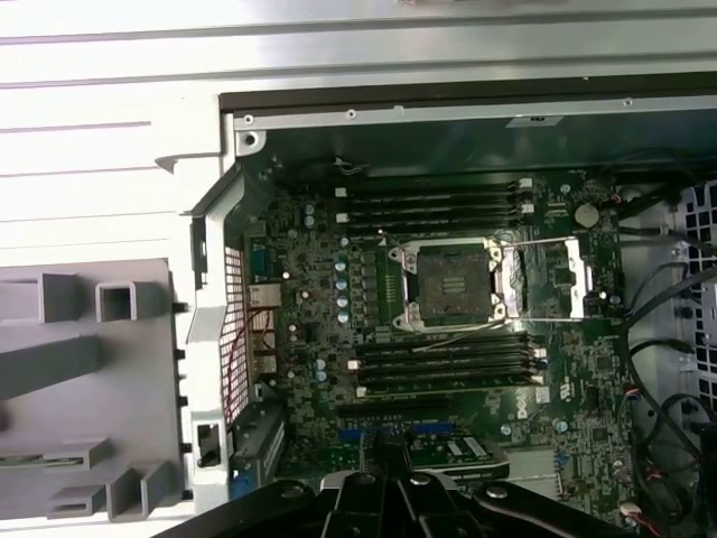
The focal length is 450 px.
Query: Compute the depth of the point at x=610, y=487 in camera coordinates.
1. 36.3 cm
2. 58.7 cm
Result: 1.
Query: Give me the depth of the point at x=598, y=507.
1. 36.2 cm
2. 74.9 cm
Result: 1.
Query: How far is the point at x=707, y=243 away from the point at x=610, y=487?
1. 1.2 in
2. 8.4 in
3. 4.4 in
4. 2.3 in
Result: 2.
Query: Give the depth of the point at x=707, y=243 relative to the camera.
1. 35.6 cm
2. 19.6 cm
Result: 1.
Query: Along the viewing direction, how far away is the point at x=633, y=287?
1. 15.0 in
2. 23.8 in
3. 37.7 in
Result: 1.
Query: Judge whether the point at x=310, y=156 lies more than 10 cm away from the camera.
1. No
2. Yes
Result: 2.
